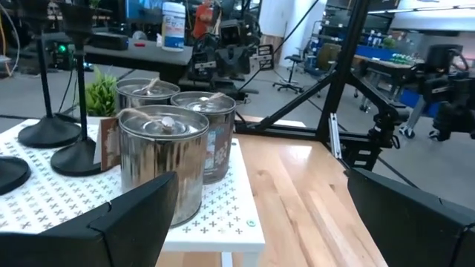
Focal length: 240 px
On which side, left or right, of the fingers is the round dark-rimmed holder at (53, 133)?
Left
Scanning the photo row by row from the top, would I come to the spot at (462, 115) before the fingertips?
Yes
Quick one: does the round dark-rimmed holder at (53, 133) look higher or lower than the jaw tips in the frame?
Higher
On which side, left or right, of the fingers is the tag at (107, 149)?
Left
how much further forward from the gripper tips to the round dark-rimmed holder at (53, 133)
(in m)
0.190 meters
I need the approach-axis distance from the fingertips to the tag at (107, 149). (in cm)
10.2 centimeters
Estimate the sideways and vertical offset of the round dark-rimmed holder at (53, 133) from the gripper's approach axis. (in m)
Left by 0.249 meters / down by 0.046 meters
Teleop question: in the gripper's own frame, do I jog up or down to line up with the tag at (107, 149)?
Down
